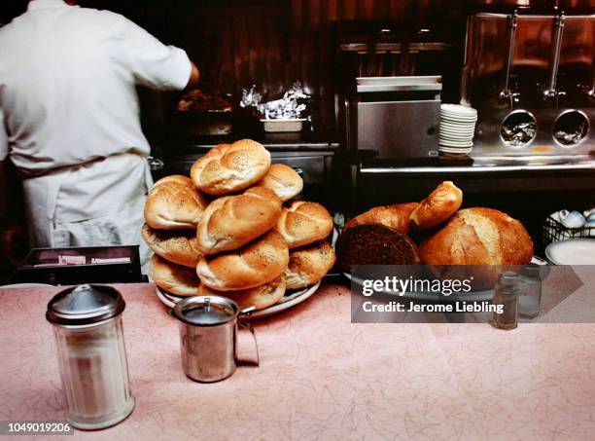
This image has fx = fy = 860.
Operator: How long would the white oval plate at (x=256, y=314) be if I held it up to a ruler? In m, please. Tell me briefly.
Robot: Around 0.25 metres, longest side.
